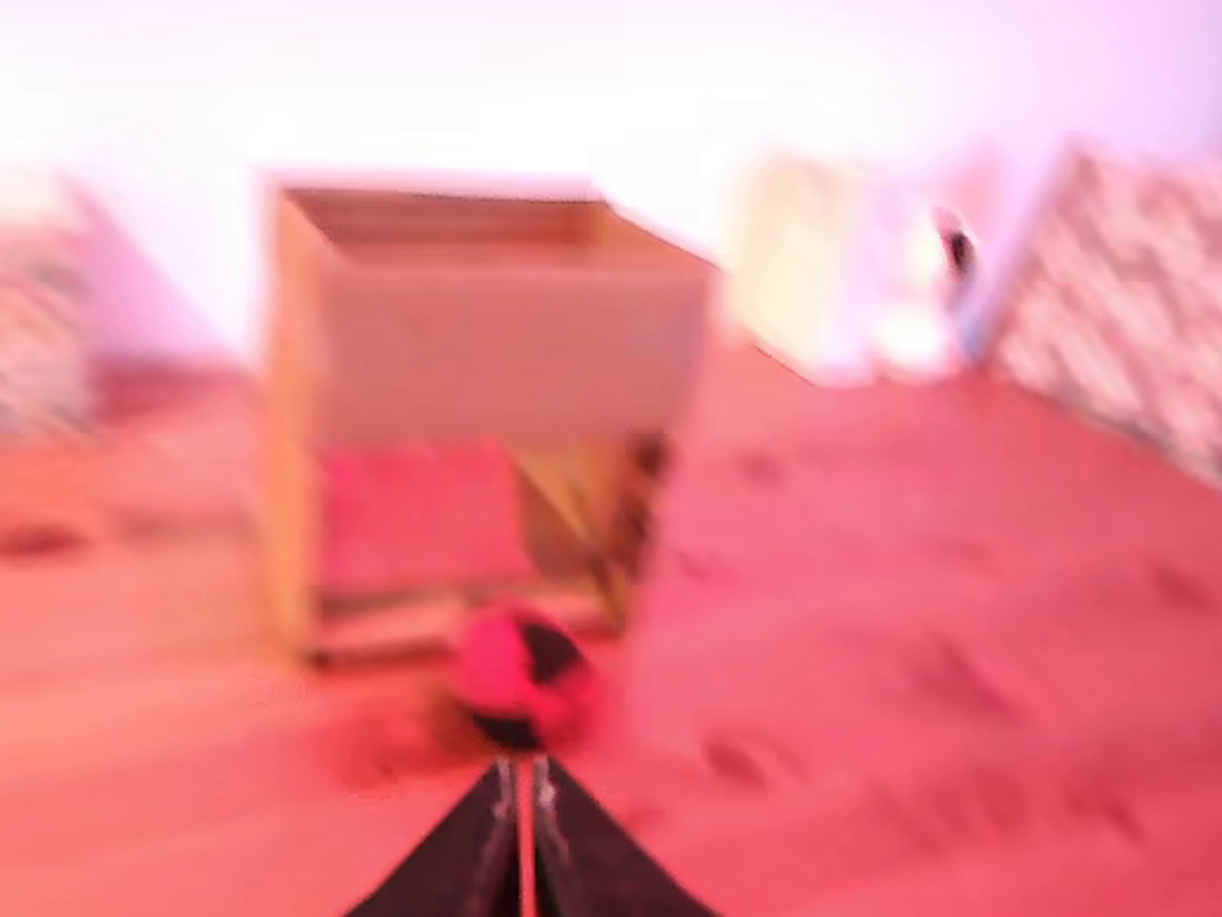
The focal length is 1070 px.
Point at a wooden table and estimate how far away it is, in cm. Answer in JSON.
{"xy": [948, 761], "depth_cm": 44.2}
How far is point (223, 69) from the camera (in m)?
0.653
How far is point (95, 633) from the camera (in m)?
0.455
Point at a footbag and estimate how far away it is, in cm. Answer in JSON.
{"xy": [522, 669], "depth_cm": 40.6}
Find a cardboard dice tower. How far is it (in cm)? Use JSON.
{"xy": [486, 335], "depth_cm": 38.9}
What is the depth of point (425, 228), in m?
0.460
